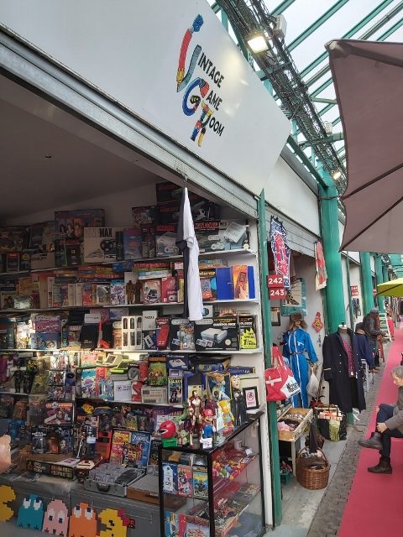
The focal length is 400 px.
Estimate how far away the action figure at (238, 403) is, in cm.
305.6
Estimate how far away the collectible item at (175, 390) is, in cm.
350.4
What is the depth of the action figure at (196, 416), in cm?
270.1
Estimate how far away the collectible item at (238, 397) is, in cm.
305.6
